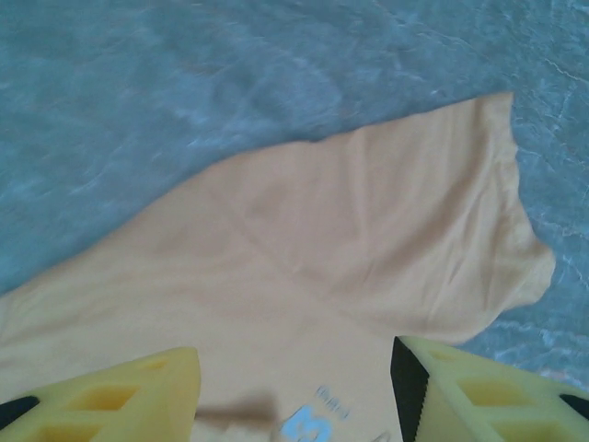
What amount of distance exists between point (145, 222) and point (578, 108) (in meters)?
0.282

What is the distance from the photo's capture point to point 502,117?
0.228 metres

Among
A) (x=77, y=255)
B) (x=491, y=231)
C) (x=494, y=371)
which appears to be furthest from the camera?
(x=491, y=231)

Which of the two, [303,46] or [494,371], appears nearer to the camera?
[494,371]

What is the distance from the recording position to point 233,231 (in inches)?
8.40

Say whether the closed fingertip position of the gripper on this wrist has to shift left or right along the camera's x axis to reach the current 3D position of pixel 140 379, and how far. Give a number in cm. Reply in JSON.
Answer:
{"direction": "left", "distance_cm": 3.1}

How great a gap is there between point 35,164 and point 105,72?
64 mm

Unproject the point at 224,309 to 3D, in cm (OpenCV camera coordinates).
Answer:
(-3.9, 5.2, 21.5)

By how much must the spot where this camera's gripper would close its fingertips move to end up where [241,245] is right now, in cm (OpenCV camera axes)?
(-3.0, -2.1, 12.1)

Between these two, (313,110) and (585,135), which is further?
(585,135)

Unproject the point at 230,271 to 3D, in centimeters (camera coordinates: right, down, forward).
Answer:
(-3.5, 2.9, 21.4)

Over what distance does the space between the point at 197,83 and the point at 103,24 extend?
0.060 metres

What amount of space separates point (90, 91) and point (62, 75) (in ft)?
0.056

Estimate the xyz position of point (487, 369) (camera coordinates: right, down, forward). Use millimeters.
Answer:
(39, 30, 72)

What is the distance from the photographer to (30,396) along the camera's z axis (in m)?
0.067

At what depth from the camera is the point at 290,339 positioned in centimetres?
22.0

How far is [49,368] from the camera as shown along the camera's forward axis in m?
0.206

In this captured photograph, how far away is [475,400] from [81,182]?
211 millimetres

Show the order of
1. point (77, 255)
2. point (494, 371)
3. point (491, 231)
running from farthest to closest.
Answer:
1. point (491, 231)
2. point (77, 255)
3. point (494, 371)

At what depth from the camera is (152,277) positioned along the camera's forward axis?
0.209 meters

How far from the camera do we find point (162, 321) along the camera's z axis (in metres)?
0.211

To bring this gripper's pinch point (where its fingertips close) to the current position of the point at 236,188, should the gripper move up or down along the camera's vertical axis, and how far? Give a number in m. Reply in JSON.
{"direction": "up", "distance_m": 0.054}

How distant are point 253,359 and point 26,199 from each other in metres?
0.159

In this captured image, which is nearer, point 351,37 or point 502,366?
point 502,366

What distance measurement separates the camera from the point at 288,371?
8.70 inches

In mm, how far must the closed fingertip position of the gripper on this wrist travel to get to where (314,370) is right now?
142

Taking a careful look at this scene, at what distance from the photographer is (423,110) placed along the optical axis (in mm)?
222
